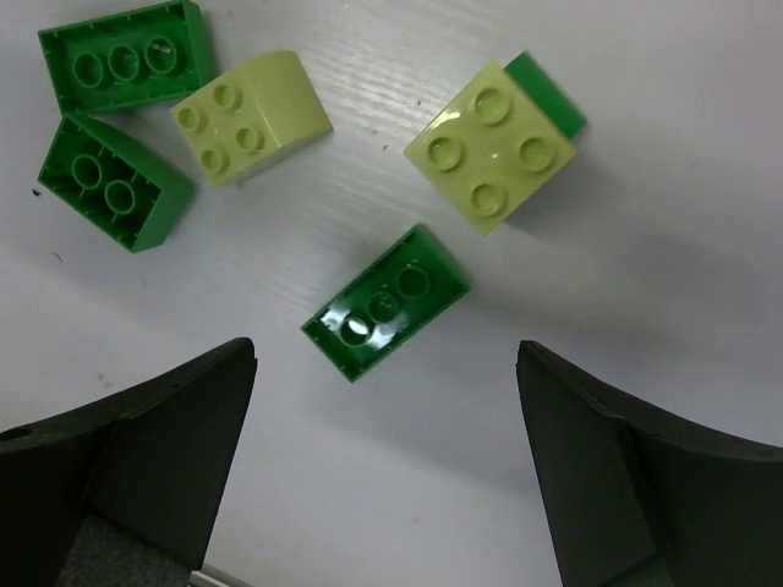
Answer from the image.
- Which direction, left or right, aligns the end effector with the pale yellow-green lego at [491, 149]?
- Right
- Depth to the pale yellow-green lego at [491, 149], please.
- 120 millimeters
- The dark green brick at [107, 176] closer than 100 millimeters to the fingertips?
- No
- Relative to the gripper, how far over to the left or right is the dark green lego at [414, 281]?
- Right: 10 millimeters
